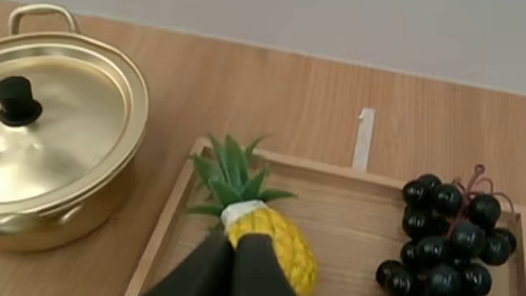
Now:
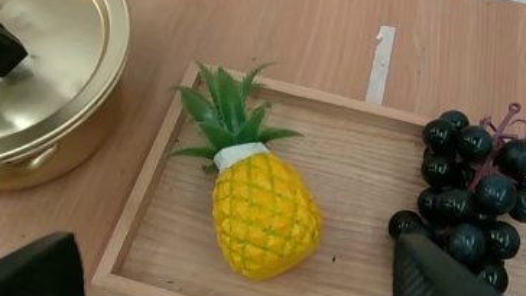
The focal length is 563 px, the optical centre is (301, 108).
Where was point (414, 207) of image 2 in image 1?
[397, 258]
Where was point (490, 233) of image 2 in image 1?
[465, 273]
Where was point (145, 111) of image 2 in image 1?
[155, 182]
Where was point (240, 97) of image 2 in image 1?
[244, 161]
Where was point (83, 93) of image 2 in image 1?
[105, 160]
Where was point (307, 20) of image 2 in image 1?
[297, 104]
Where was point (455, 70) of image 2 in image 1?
[429, 143]
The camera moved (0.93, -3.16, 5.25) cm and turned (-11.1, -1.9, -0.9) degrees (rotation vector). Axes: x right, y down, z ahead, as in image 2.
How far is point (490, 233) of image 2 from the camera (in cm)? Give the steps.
Same point in image 1: (465, 273)
Lens distortion: small
Corrected for the turn = (465, 273) rotated by (11.1, 1.9, 0.9) degrees = (477, 163)
Parallax in y = 163 - 233 = -70 px
Pixels from centre = 163 - 108 = 55 px
Depth = (focal length * move down - pixels from centre * move ahead) / parallax = (563 * (-3.16) - 55 * 5.25) / (-70) = (-1779.08 - 288.75) / (-70) = -2067.83 / (-70) = 29.5 cm
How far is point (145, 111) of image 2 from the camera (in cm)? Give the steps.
Same point in image 1: (155, 182)
Lens distortion: small
Corrected for the turn = (155, 182) rotated by (11.1, 1.9, 0.9) degrees = (175, 70)
Parallax in y = 70 - 111 = -41 px
Pixels from centre = 70 - 108 = -38 px
Depth = (focal length * move down - pixels from centre * move ahead) / parallax = (563 * (-3.16) - (-38) * 5.25) / (-41) = (-1779.08 - (-199.5)) / (-41) = -1579.58 / (-41) = 38.5 cm
